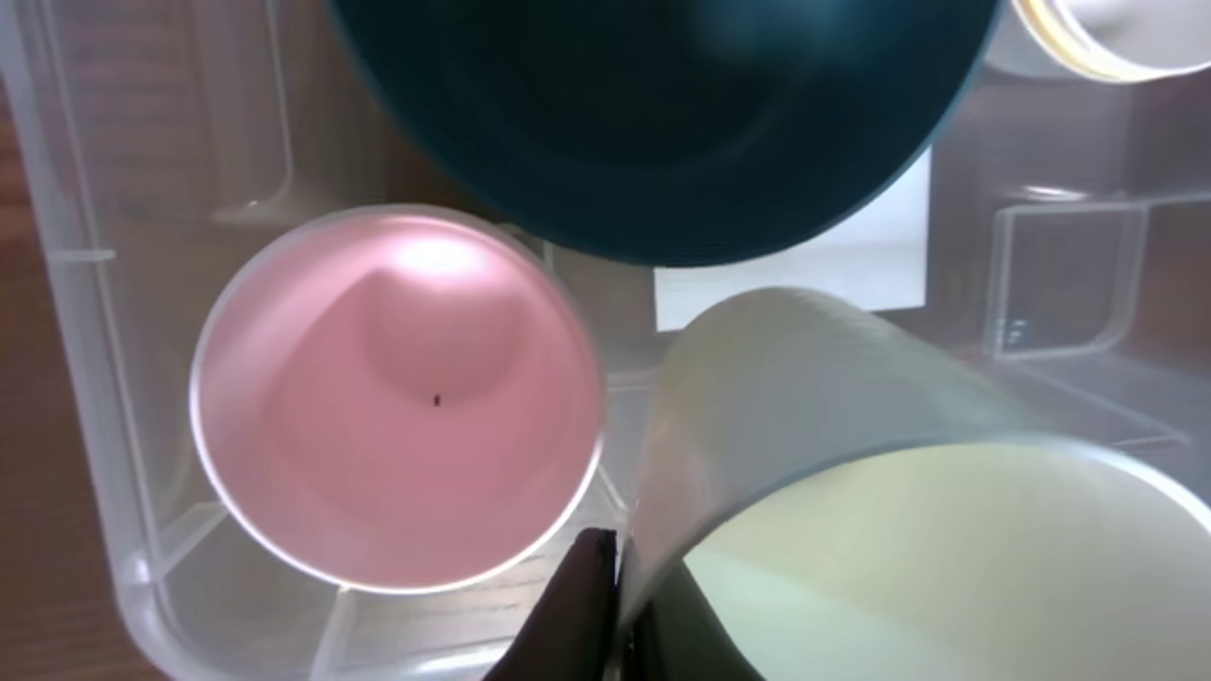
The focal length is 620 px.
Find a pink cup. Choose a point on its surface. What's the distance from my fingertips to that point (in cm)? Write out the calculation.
Where the fingertips would meet: at (603, 559), depth: about 9.5 cm
Pink cup: at (398, 398), depth: about 19.4 cm
Forward = object depth - fingertip depth = 19.4 - 9.5 = 9.9 cm
Right of the fingertips: about -6.6 cm
Down from the fingertips: about -1.6 cm
Straight-line distance = sqrt(forward^2 + right^2 + down^2) = sqrt(9.9^2 + (-6.6)^2 + (-1.6)^2) = 12.0 cm
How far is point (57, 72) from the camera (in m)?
0.202
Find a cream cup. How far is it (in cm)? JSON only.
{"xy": [909, 530], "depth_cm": 13.3}
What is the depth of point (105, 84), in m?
0.205
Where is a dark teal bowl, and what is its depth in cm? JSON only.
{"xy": [661, 114], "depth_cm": 21.3}
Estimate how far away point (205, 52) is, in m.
0.208
